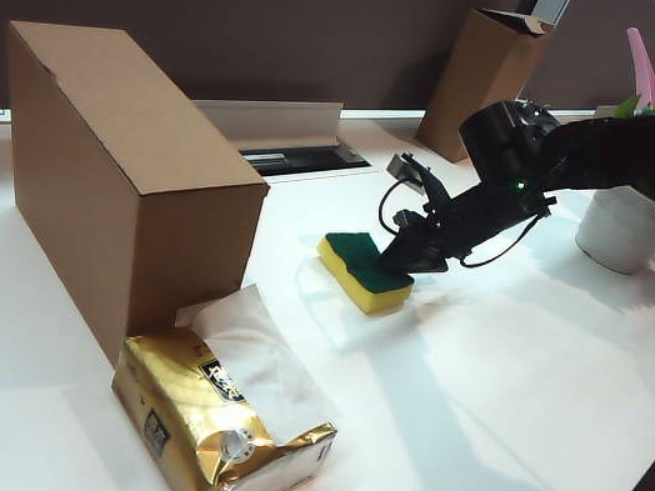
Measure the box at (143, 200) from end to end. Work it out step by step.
True span ≈ 25.9 cm
Edges: (37, 23), (205, 302)
Span in pixels = √((205 − 37)² + (302 − 23)²) = 326 px
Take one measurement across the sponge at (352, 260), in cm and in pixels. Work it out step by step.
True span ≈ 11.6 cm
Edges: (327, 234), (398, 306)
Span in pixels = √((398 − 327)² + (306 − 234)²) = 101 px
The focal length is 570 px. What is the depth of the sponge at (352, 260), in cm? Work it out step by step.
Distance from the camera = focal length × true span / span in pixels = 570 × 11.6 / 101 = 65.5 cm
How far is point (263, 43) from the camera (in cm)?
77.1
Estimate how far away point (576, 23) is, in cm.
135.7
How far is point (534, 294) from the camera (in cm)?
78.4
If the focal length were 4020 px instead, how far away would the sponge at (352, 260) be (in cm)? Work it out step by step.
Distance from the camera = focal length × true span / span in pixels = 4020 × 11.6 / 101 = 461.7 cm
